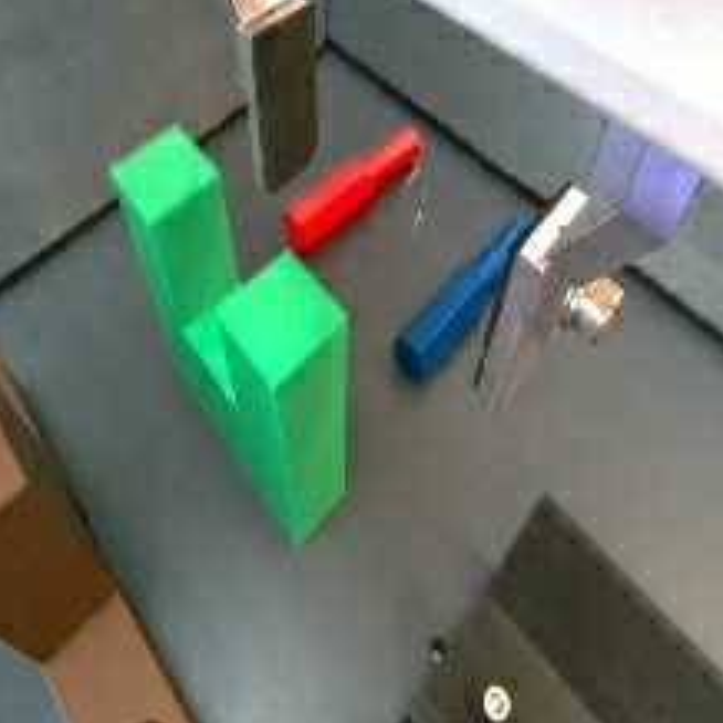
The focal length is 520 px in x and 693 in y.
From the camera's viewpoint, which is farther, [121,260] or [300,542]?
[121,260]

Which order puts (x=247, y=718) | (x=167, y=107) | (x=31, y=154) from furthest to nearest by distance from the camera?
(x=167, y=107) > (x=31, y=154) > (x=247, y=718)

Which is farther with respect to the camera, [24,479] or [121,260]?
[121,260]

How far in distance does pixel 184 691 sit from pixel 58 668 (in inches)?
1.89

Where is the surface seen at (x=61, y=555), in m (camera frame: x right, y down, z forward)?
(-0.093, 0.045, 0.158)

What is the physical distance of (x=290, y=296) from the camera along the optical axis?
0.166m

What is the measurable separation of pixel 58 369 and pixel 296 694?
6.99 inches

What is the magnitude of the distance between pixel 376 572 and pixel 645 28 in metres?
0.196

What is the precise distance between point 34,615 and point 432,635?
5.82 inches

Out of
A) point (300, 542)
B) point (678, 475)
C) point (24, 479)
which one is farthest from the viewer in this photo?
point (678, 475)

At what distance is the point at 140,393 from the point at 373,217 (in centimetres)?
15.7

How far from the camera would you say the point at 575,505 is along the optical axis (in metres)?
0.245

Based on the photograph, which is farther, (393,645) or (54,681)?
(393,645)

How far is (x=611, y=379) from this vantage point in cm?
27.7

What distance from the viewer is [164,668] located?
0.631ft

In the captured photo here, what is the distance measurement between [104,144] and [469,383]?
0.242 meters

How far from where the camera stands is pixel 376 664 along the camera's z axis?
0.695 ft

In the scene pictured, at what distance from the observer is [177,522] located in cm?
23.5

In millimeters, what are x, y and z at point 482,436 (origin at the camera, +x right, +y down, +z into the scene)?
(60, 28, 260)

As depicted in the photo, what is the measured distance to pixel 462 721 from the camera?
0.199m

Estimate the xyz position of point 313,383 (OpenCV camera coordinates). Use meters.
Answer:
(-0.016, 0.005, 0.167)

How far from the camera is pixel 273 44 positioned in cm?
12.4

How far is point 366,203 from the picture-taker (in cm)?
32.9
